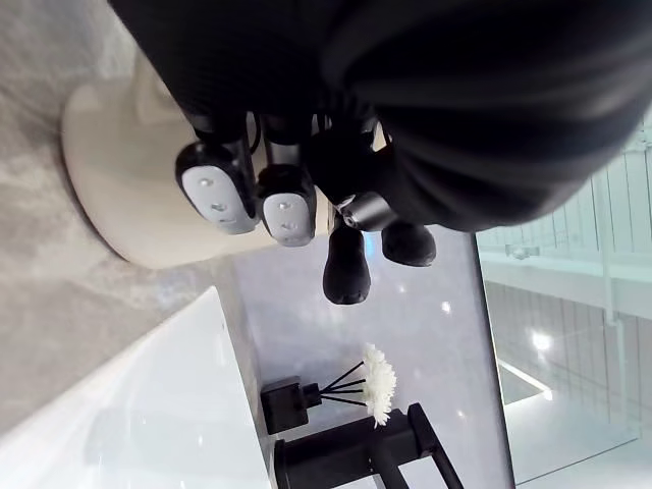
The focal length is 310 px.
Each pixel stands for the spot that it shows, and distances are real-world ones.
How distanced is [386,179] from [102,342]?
136 mm

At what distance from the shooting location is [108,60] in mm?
162

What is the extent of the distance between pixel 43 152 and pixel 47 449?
104 mm

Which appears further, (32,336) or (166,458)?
(166,458)

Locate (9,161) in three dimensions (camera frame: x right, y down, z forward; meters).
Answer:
(-0.107, -0.030, 0.099)

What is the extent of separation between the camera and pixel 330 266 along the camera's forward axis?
4.73 inches

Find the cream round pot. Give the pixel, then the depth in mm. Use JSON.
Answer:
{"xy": [122, 153], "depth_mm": 120}

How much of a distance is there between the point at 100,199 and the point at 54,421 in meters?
0.082

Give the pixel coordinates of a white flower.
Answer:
(379, 384)

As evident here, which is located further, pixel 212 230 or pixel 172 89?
pixel 212 230

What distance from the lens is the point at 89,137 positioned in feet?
0.388

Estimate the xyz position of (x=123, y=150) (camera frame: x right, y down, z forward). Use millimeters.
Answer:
(-83, -41, 120)

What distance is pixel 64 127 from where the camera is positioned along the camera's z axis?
120mm

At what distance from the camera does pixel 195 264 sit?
0.246 m

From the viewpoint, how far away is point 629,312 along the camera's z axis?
0.464 metres

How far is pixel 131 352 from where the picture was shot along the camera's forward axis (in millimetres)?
156

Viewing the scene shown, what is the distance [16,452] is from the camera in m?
0.085

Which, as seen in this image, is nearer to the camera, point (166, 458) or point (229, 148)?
point (229, 148)

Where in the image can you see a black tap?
[346,453]

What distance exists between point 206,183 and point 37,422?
0.090 meters
